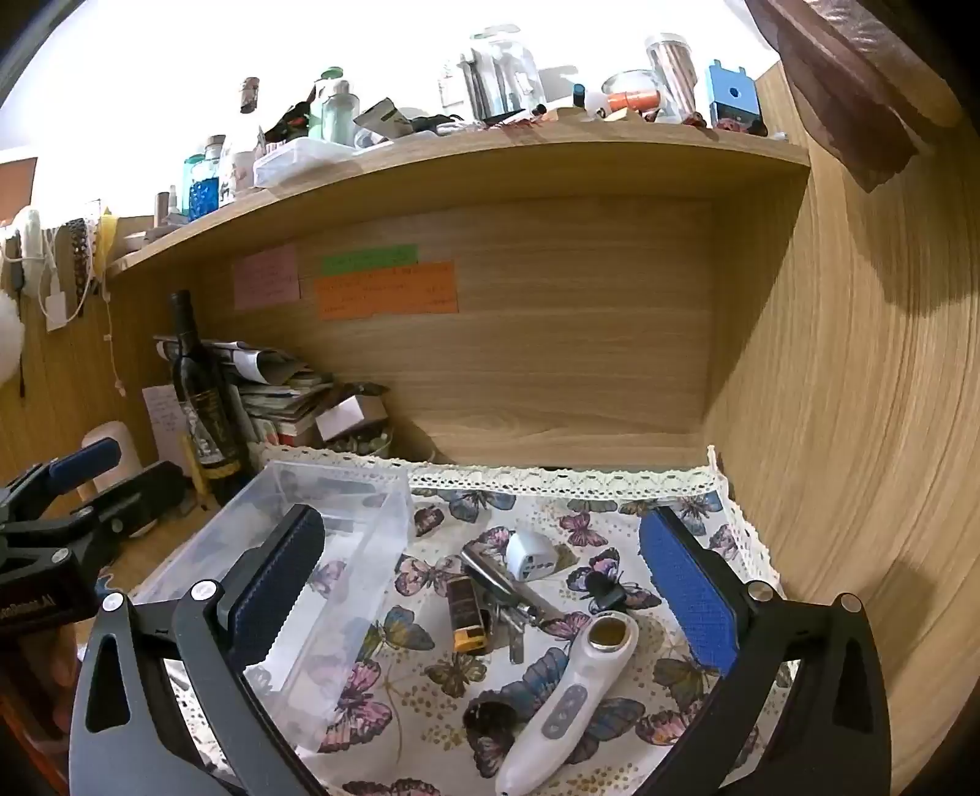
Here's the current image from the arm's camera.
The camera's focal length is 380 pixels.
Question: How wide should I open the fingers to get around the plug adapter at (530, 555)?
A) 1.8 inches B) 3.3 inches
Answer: A

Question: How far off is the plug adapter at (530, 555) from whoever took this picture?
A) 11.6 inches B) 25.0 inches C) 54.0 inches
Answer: A

